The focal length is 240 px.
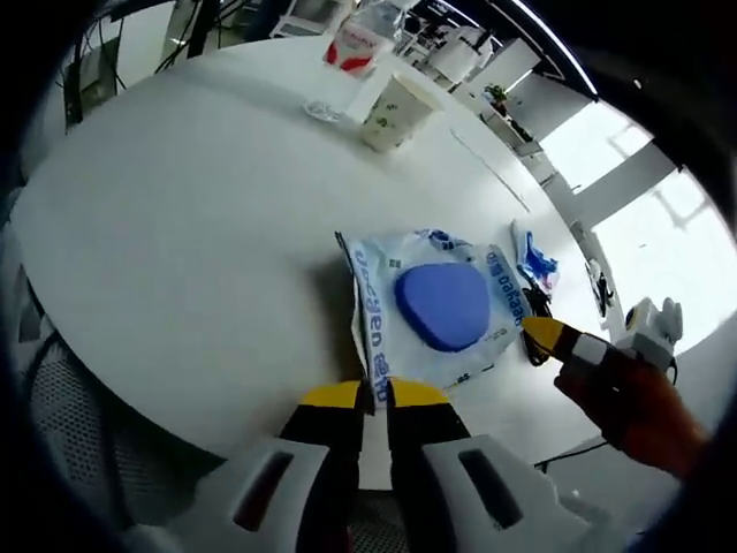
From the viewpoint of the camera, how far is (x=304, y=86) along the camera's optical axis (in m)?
0.238

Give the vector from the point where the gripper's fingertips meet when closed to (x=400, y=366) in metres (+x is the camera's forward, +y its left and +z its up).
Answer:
(0.022, -0.018, -0.008)

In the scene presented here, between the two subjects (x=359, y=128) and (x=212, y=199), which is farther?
(x=359, y=128)

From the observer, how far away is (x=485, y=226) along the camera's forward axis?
1.031 ft

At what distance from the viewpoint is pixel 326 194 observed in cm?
18.0

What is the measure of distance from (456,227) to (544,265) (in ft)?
0.758

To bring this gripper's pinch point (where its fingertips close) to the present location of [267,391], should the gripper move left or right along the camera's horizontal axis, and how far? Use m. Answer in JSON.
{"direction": "left", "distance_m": 0.053}

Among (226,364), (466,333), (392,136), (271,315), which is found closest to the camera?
(226,364)

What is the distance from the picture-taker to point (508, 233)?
1.181ft

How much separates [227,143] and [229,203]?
0.066 metres

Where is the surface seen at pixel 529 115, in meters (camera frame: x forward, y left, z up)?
(3.612, -3.293, 3.422)

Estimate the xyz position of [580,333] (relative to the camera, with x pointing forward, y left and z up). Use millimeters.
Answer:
(152, -179, -51)

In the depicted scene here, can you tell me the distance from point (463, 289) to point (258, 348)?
6.47 inches

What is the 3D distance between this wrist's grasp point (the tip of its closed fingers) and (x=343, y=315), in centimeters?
3.9

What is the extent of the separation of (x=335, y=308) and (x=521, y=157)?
3439 millimetres

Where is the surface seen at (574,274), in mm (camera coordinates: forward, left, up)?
(644, -694, 1)

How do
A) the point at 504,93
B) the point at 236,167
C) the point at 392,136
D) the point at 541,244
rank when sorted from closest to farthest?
the point at 236,167 → the point at 392,136 → the point at 541,244 → the point at 504,93

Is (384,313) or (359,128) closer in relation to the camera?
(384,313)

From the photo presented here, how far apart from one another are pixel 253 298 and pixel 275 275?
2.0cm

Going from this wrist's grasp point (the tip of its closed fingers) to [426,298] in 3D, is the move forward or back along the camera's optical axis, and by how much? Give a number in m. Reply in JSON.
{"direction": "forward", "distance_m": 0.050}

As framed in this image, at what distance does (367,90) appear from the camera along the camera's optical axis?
33.0cm

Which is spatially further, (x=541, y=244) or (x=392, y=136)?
(x=541, y=244)

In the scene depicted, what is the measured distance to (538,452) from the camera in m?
0.196

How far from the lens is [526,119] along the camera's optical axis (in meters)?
3.656

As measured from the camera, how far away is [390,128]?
8.41 inches

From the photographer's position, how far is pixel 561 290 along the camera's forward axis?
1.477 feet

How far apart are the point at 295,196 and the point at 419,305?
0.119 meters
